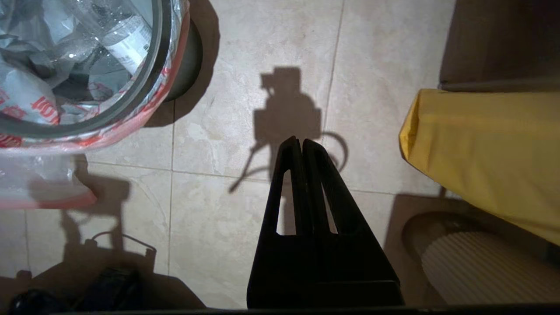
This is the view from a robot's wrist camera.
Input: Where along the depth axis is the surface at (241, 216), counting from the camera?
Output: 61.5 centimeters
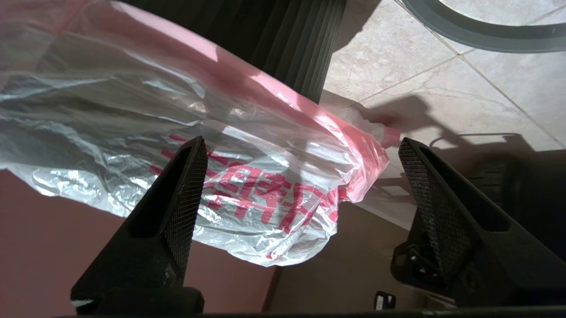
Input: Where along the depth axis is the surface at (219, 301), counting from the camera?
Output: 77.1 centimeters
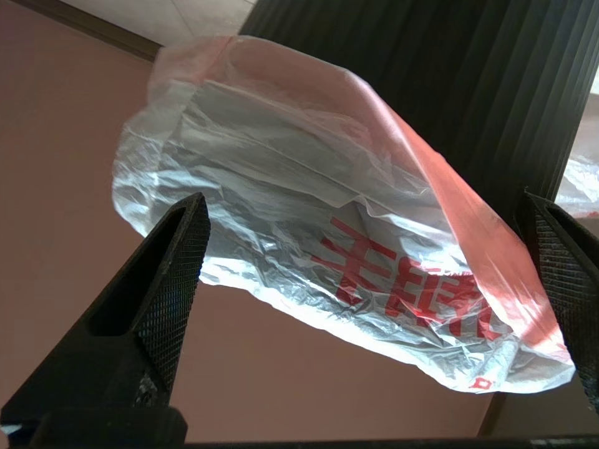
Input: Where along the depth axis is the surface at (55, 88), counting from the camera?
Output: 86.5 centimeters
